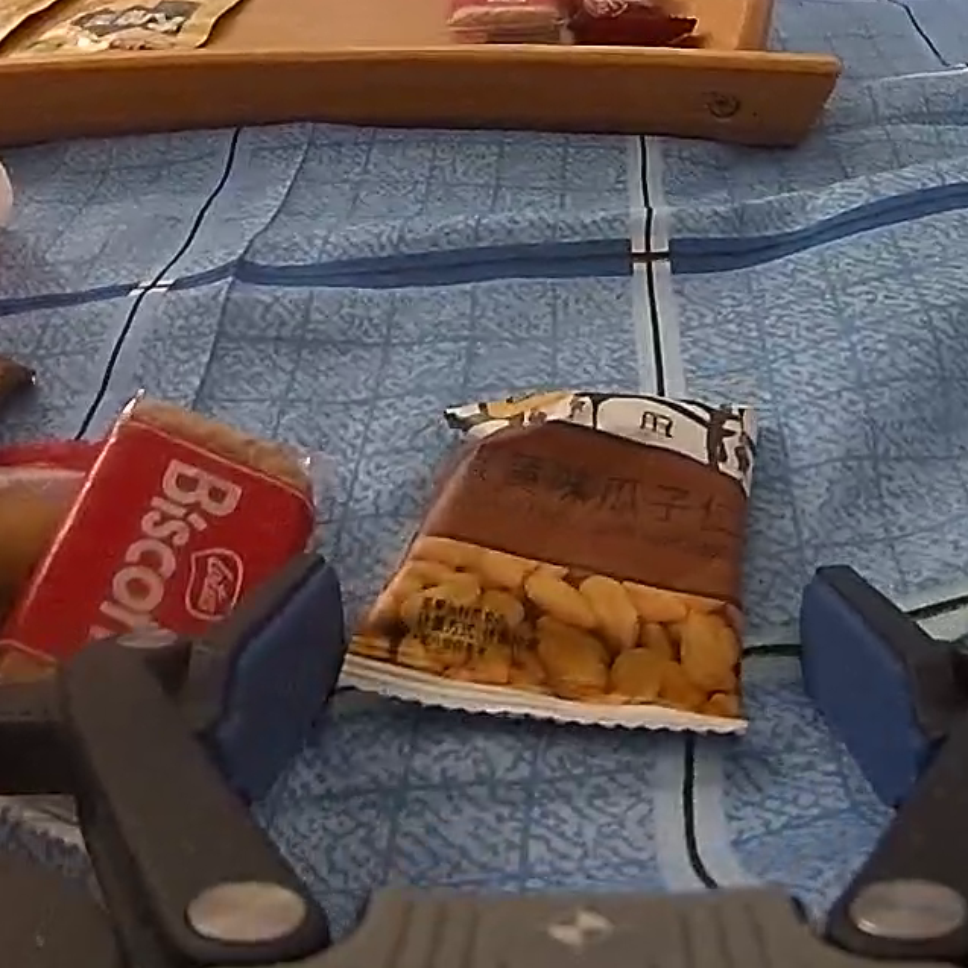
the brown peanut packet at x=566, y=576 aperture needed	48 mm.
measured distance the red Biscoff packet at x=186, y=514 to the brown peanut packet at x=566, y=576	57 mm.
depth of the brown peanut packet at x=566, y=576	158 mm.
